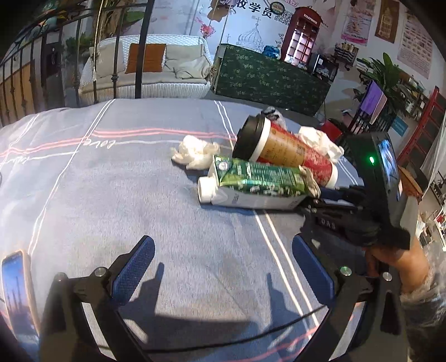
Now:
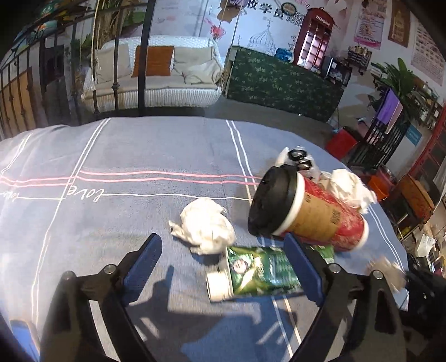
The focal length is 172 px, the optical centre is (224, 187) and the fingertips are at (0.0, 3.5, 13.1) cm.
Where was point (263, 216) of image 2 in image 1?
[240, 143]
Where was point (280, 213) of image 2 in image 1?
[252, 141]
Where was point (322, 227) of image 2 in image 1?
[289, 155]
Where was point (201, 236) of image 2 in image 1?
[195, 151]
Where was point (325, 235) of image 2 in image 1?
[294, 164]
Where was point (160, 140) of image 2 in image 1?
[160, 111]
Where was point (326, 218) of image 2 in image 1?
[292, 148]
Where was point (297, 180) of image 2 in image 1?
[264, 120]
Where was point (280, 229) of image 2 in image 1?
[255, 155]
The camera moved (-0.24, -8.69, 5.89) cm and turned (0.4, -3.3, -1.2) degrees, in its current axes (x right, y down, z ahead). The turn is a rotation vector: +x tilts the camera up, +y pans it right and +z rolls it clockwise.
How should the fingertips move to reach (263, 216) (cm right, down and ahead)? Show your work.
Match in image 1: (240, 143)
Lens distortion: small
Corrected for the turn = (240, 143) rotated by (-0.4, 3.3, 1.2) degrees = (251, 144)
Parallax in y = 144 - 216 = -72 px
Pixels from centre = 144 - 187 = -43 px
Depth = (focal length × move down - pixels from centre × move ahead) / parallax = (172 × (-8.69) - (-43) × 5.89) / (-72) = (-1494.68 - (-253.27)) / (-72) = -1241.41 / (-72) = 17.2 cm
Right of the camera = (x - centre x) × depth / focal length = (263 - 224) × 17.2 / 172 = 3.9 cm
Down from the camera = (y - centre y) × depth / focal length = (216 - 187) × 17.2 / 172 = 2.9 cm
Offset = (right, down, depth) - fingertips = (3.9, 2.9, 17.2) - (0.0, 3.5, 13.1) = (3.9, -0.6, 4.1) cm
Would the fingertips close on that exact spot? no
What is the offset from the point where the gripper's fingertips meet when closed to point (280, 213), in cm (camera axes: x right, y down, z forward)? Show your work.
Match in image 1: (252, 141)
Lens distortion: small
Corrected for the turn = (252, 141) rotated by (-0.4, 3.3, 1.2) degrees = (263, 142)
Parallax in y = 142 - 213 = -71 px
Pixels from centre = 142 - 187 = -45 px
Depth = (focal length × move down - pixels from centre × move ahead) / parallax = (172 × (-8.69) - (-45) × 5.89) / (-71) = (-1494.68 - (-265.05)) / (-71) = -1229.63 / (-71) = 17.3 cm
Right of the camera ≈ 5.9 cm
Down from the camera ≈ 2.8 cm
Offset = (right, down, depth) - fingertips = (5.9, 2.8, 17.3) - (0.0, 3.5, 13.1) = (5.9, -0.7, 4.2) cm
Would the fingertips close on that exact spot? no
